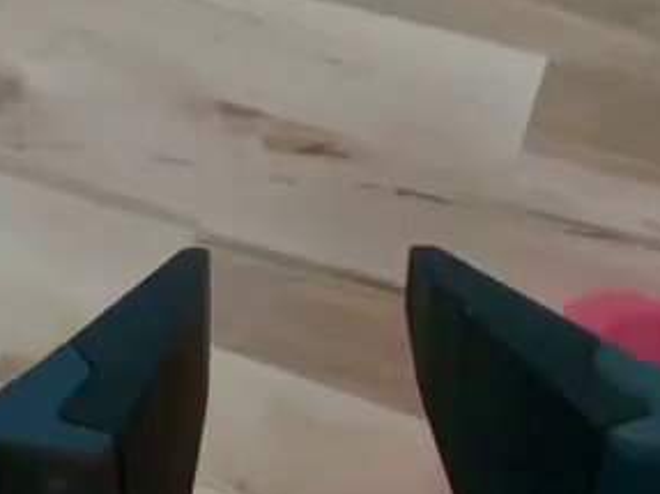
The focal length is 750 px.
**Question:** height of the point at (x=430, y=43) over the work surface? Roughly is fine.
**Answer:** 0.00 m

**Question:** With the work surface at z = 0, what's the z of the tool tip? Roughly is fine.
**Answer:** 0.16 m

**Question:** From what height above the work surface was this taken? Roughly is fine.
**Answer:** 0.27 m

